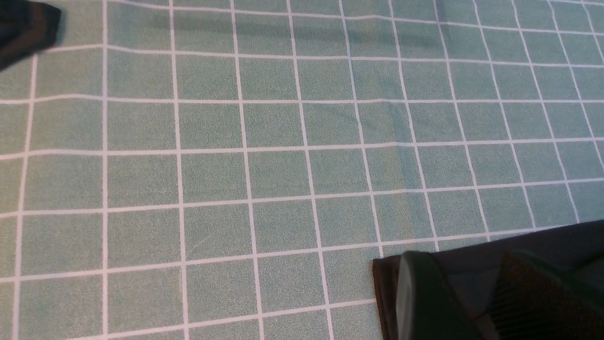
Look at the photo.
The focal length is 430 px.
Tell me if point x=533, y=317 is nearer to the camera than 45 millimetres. No.
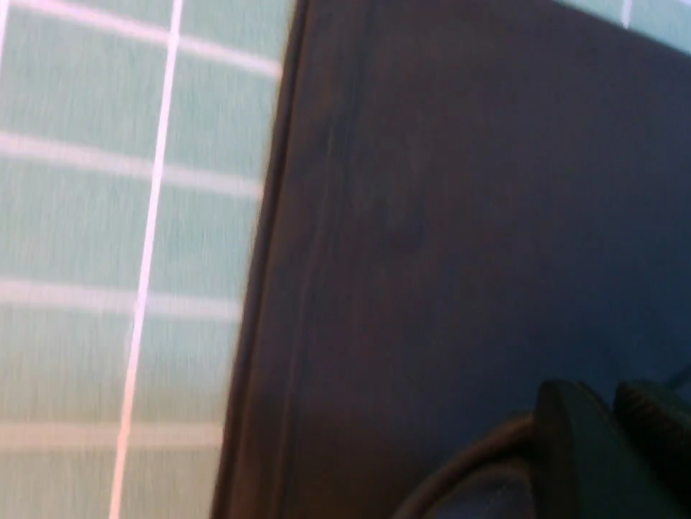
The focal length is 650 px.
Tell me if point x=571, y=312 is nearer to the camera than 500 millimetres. Yes.
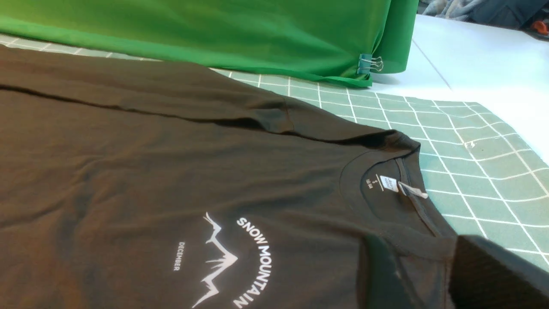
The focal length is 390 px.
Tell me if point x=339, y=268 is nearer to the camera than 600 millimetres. Yes.
